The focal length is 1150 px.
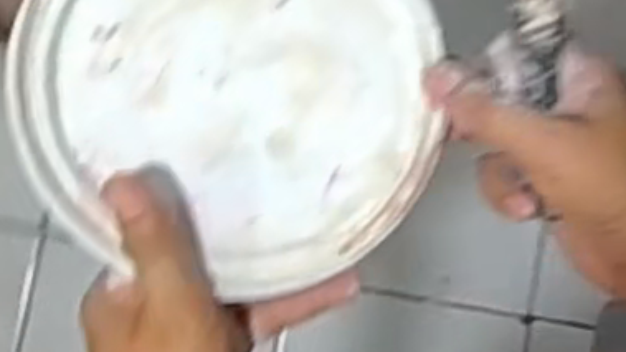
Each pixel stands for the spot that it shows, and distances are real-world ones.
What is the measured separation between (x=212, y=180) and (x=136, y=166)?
32mm

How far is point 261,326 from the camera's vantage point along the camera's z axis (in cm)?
50.5

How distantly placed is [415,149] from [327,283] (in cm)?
6.8

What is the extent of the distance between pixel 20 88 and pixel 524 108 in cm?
20.6

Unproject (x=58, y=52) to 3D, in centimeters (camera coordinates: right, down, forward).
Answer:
(-10.6, -5.2, 48.5)

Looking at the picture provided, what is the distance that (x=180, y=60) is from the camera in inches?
19.39

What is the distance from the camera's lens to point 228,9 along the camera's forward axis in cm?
50.0

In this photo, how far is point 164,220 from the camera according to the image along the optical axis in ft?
1.474

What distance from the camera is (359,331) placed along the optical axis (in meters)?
1.426

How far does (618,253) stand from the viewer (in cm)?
46.6

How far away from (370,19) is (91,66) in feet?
0.401

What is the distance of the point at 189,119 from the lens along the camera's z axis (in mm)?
488

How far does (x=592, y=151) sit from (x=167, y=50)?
0.183 metres

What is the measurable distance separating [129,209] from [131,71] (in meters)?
0.071

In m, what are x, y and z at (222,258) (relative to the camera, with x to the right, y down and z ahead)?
(-0.037, 0.034, 0.480)

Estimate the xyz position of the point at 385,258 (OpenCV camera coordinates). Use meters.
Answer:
(0.089, 0.101, 1.410)

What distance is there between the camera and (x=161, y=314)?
44.8cm

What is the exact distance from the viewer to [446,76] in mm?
485
